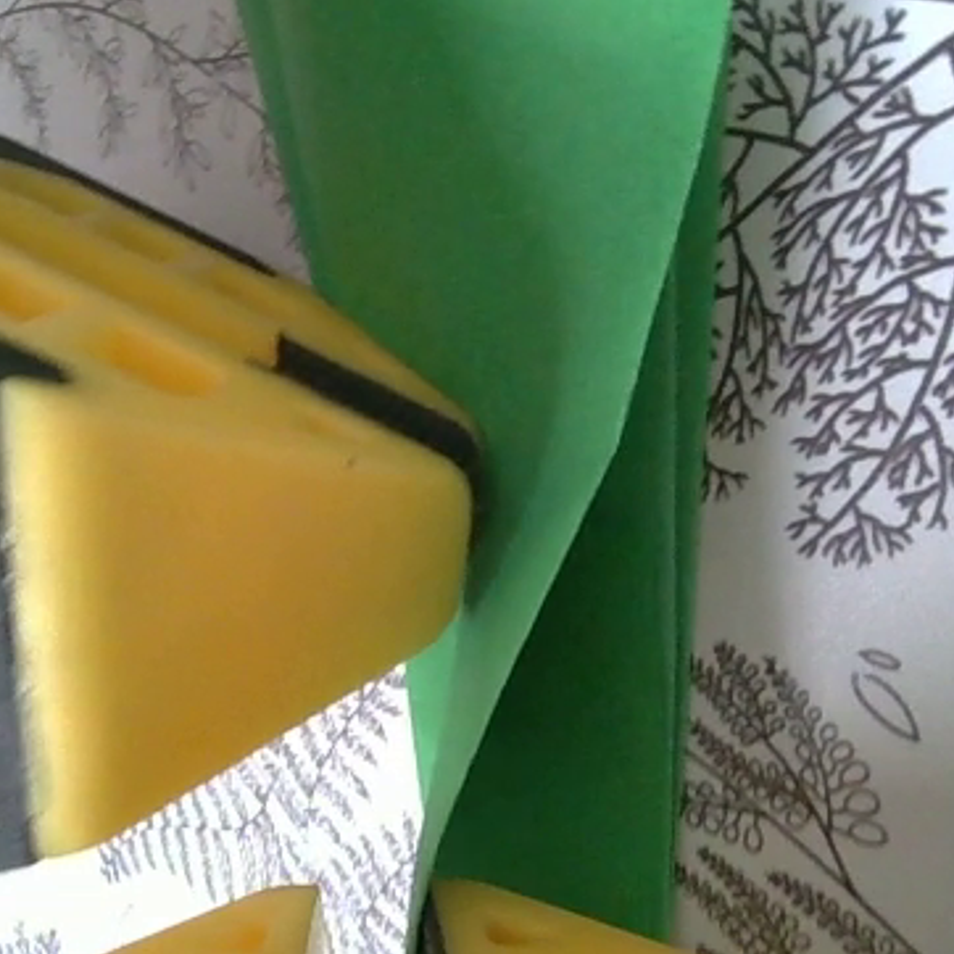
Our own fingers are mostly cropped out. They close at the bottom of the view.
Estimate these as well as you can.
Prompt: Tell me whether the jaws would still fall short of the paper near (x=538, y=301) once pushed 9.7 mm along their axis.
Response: Yes

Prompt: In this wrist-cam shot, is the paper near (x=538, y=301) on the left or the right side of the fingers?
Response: right

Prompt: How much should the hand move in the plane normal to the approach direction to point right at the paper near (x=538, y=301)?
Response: Right by 15 mm; up by 52 mm

